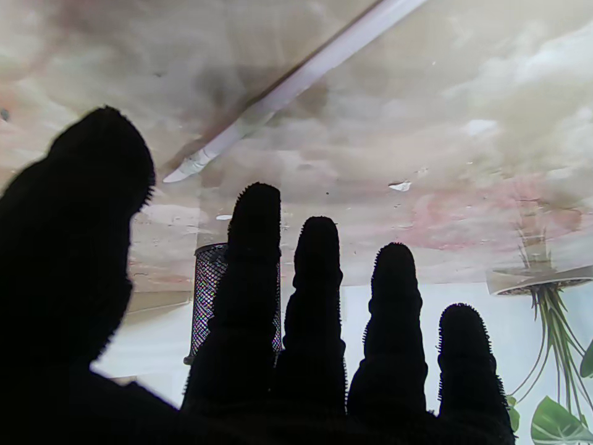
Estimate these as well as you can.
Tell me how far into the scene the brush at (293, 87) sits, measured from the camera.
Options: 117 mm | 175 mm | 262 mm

117 mm

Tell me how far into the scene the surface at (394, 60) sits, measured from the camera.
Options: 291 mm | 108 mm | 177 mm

108 mm

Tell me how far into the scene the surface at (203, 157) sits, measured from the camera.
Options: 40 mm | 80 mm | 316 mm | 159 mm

159 mm

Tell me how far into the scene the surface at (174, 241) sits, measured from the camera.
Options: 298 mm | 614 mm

298 mm

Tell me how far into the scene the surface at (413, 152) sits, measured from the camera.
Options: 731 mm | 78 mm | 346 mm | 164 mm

164 mm

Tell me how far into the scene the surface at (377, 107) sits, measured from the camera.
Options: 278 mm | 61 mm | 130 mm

130 mm

